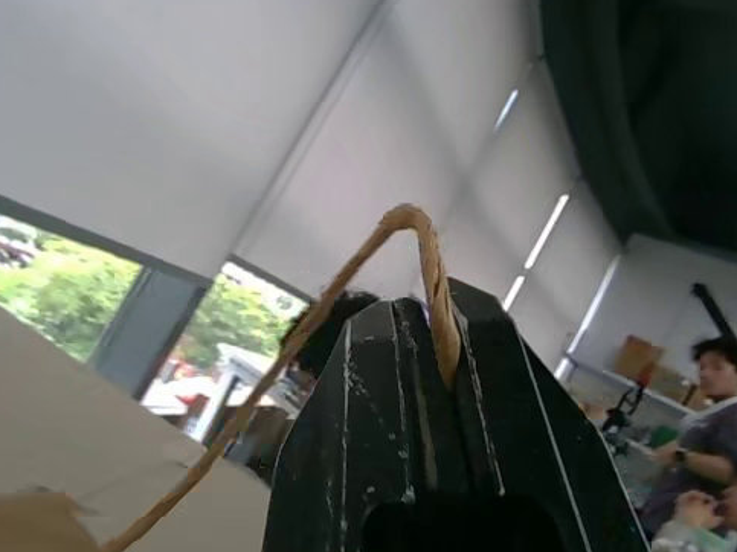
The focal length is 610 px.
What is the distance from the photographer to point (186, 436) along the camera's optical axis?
69.7cm

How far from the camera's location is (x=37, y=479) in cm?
42.4

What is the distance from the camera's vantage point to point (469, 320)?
75mm

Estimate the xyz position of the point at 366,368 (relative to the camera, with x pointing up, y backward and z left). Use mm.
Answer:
(-11, -70, 0)

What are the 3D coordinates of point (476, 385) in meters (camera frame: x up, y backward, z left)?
(-0.012, -0.066, -0.012)

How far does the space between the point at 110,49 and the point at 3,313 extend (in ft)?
1.399

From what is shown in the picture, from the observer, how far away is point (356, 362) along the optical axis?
0.232 ft

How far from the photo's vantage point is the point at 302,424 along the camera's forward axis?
6.6 centimetres

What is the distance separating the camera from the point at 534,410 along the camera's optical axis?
0.064 m

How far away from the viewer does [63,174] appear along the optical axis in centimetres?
94.2

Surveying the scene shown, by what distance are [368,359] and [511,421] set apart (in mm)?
18

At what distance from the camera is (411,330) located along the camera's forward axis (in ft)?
0.251

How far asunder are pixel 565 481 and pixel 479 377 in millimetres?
14

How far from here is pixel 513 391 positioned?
66 mm

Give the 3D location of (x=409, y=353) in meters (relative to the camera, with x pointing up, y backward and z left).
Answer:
(-0.009, -0.072, -0.005)
